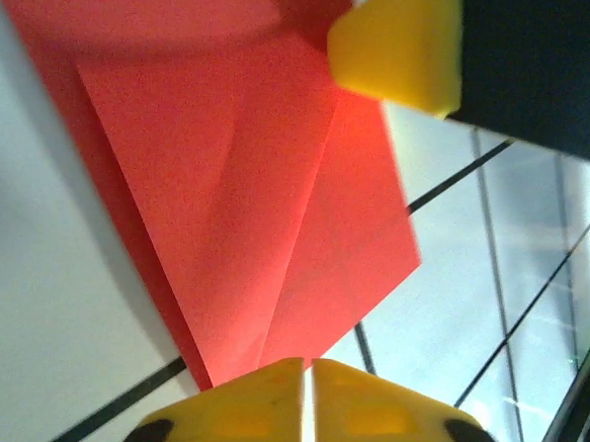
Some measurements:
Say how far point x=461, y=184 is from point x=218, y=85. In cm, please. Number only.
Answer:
12.3
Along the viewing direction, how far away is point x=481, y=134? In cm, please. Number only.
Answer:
18.9
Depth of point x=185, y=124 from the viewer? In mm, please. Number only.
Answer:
97
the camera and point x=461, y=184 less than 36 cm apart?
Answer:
Yes.
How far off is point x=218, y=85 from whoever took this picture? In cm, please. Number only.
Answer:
10.2
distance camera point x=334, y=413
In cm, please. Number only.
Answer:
6.6
